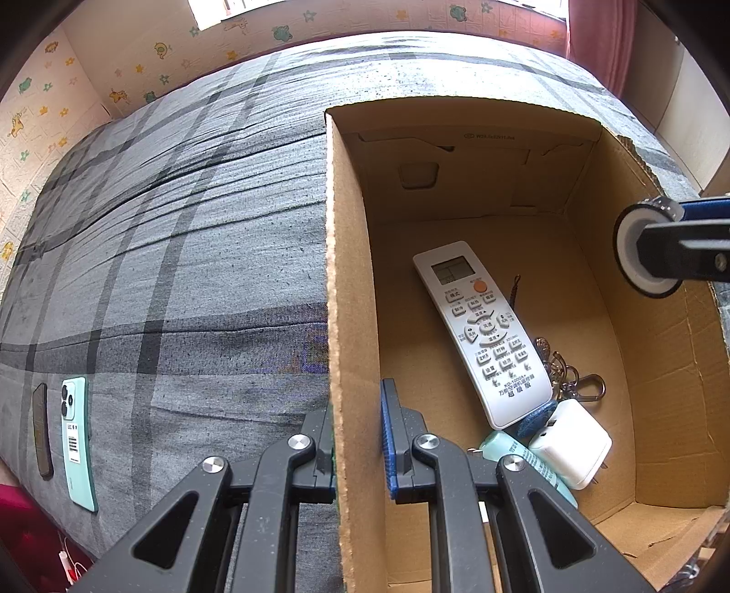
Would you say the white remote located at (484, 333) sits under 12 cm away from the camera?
nope
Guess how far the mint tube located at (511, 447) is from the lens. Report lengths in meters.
0.132 m, roughly.
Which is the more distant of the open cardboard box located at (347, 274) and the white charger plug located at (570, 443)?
Looks like the white charger plug.
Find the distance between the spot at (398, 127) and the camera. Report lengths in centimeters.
Somewhere near 14.8 cm.
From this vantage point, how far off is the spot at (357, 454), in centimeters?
Its depth is about 7.5 cm.
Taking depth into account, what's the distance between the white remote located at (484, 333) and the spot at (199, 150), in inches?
Just about 18.5 in.
